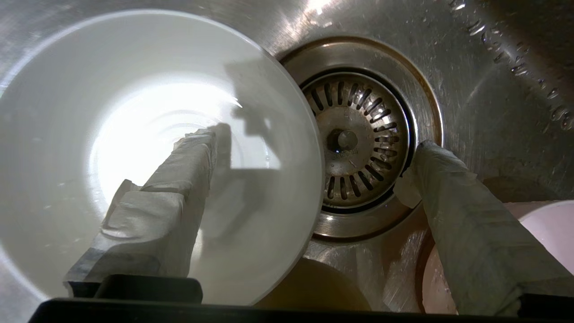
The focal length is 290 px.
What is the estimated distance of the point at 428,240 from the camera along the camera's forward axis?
0.683 feet

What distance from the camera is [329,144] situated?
8.18 inches

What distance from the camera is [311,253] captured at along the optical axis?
0.675ft

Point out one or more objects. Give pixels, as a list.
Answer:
- drain strainer (358, 138)
- pink bowl (554, 224)
- sink wall (516, 54)
- white bowl (90, 135)
